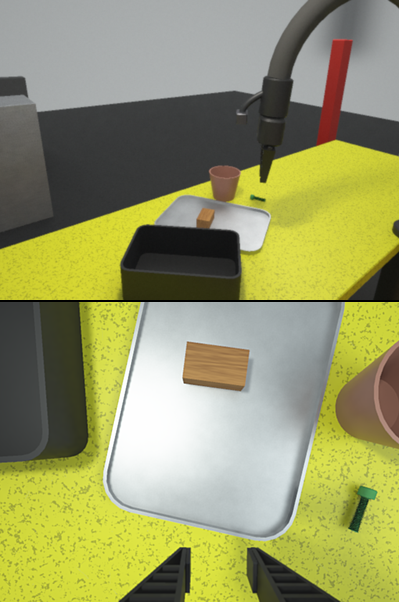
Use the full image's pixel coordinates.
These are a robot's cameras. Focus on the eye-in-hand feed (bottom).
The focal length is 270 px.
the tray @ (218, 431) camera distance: 26.5 centimetres
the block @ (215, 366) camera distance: 24.0 centimetres
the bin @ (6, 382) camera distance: 26.3 centimetres
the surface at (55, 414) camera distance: 20.7 centimetres
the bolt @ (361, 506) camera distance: 26.0 centimetres
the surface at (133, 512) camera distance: 25.8 centimetres
